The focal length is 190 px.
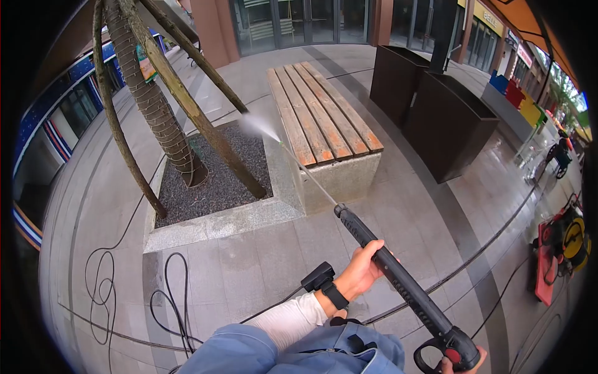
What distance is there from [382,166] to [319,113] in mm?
832

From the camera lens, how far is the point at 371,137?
1067 millimetres

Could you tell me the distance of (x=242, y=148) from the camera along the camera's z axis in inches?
77.11

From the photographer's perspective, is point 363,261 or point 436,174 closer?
point 363,261

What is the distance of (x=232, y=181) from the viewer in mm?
1718

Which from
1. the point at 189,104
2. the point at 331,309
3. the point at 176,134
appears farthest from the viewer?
the point at 176,134

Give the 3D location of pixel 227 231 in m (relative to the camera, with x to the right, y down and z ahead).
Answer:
(-0.612, 0.316, 1.395)

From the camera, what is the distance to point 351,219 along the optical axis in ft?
1.399

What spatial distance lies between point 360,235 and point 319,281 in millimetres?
132

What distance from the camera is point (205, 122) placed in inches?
39.20

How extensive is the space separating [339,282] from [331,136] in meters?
0.912

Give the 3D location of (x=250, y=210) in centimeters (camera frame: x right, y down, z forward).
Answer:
(-43.5, 15.5, 145.2)

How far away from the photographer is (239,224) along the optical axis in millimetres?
1412

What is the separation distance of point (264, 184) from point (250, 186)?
0.655 ft

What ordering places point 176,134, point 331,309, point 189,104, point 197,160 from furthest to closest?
point 197,160, point 176,134, point 189,104, point 331,309

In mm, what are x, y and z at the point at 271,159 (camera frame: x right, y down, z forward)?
(-321, -291, 1748)

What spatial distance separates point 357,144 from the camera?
40.91 inches

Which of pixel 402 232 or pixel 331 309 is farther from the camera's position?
pixel 402 232

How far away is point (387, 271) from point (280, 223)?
115.6 cm

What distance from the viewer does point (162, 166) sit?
1843mm

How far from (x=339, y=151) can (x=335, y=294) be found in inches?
32.27

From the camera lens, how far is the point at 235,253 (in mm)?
1311
